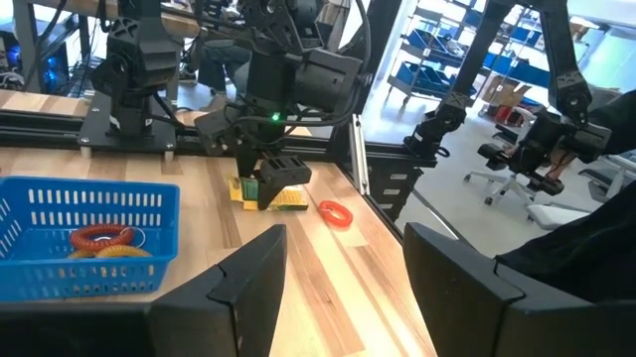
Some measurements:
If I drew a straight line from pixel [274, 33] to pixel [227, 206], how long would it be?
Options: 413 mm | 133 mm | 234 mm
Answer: 234 mm
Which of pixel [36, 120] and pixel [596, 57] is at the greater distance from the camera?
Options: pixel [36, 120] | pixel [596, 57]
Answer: pixel [596, 57]
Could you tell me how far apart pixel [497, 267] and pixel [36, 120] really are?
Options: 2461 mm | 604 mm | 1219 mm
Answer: 604 mm
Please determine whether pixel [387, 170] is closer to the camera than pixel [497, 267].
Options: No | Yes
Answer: No
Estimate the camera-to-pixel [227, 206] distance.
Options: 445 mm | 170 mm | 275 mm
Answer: 445 mm
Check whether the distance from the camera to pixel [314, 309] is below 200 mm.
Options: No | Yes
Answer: No
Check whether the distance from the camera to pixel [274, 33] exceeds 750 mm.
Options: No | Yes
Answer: No
